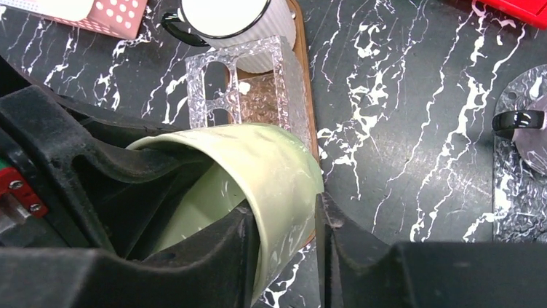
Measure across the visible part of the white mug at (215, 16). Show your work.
Actual span ≈ 12.1 cm
Edge pixels: (163, 16), (292, 16)
Apparent span = 292 - 163 = 129 px
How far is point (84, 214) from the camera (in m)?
0.086
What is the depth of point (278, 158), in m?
0.149
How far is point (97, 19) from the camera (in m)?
0.369
